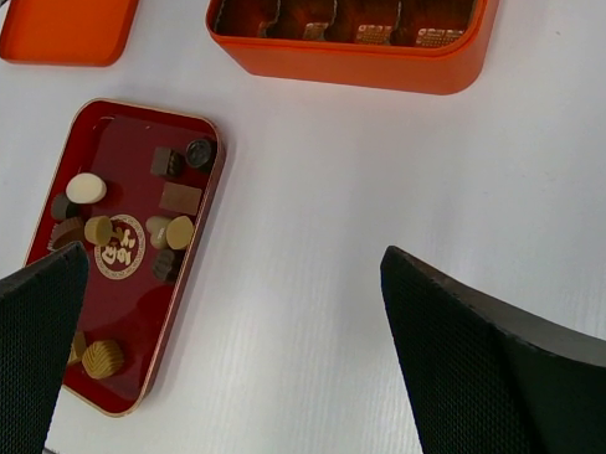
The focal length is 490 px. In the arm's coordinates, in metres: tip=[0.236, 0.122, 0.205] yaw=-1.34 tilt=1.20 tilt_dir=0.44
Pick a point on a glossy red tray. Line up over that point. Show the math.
Glossy red tray: at (113, 135)
Going straight down, the gripper lands at: (376, 296)
Offset right in the image ≈ -0.225 m
Offset up in the image ≈ 0.149 m
Image right, in the arm's axes = (cos(yaw), sin(yaw)) = (cos(-1.34), sin(-1.34)) = (0.229, -0.973)
Image up, in the arm's axes = (-sin(yaw), cos(yaw)) = (0.973, 0.229)
Move = offset right × image right + offset up × image up = -0.225 × (0.229, -0.973) + 0.149 × (0.973, 0.229) = (0.093, 0.253) m
Target = tip + move = (0.236, 0.122) + (0.093, 0.253) = (0.329, 0.375) m
Length of the move = √(0.093² + 0.253²) = 0.270 m
Lined up before moving (within 0.02 m)? 0.270 ≥ 0.02, so no
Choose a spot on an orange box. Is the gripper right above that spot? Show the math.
Orange box: at (431, 53)
Going straight down, the gripper lands at: (376, 296)
Offset right in the image ≈ 0.054 m
Offset up in the image ≈ 0.127 m
Image right, in the arm's axes = (cos(yaw), sin(yaw)) = (cos(-1.34), sin(-1.34)) = (0.229, -0.973)
Image up, in the arm's axes = (-sin(yaw), cos(yaw)) = (0.973, 0.229)
Move = offset right × image right + offset up × image up = 0.054 × (0.229, -0.973) + 0.127 × (0.973, 0.229) = (0.136, -0.023) m
Target = tip + move = (0.236, 0.122) + (0.136, -0.023) = (0.372, 0.099) m
Length of the move = √(0.136² + (-0.023)²) = 0.138 m
Lined up (within 0.02 m)? 0.138 ≥ 0.02, so no
